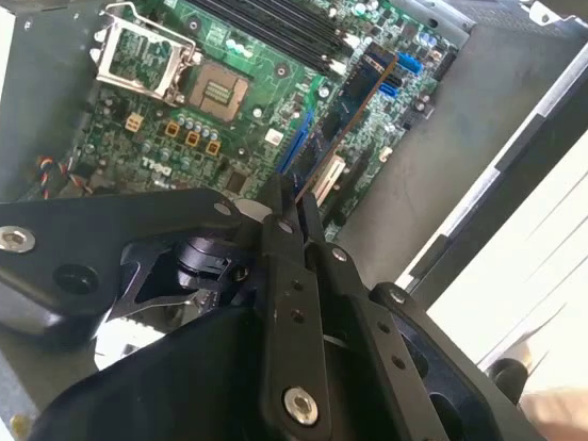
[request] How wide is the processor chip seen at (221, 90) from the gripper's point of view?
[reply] It measures about 0.039 m.
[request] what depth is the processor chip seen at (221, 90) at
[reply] About 0.341 m.
